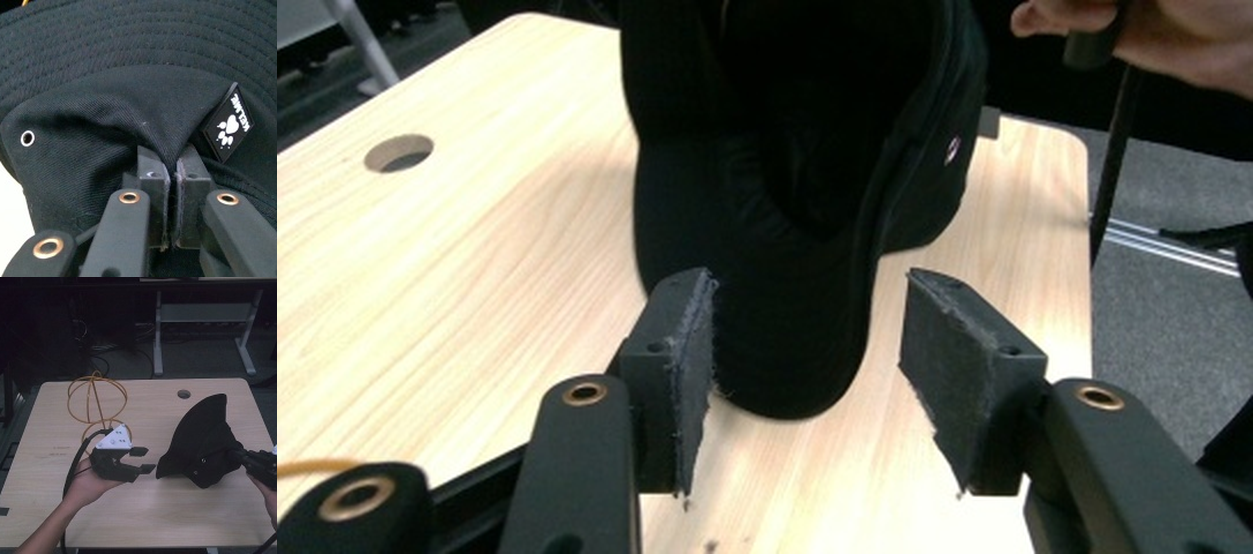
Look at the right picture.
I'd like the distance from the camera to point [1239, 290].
The camera is 1220 millimetres from point [1239, 290].
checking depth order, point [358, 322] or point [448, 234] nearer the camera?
Point [358, 322] is closer.
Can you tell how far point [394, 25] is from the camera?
I'd say 1990 millimetres.
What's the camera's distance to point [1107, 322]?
1151 millimetres from the camera.
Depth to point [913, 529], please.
Estimated at 232 millimetres.
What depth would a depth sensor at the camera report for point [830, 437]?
Around 258 millimetres.
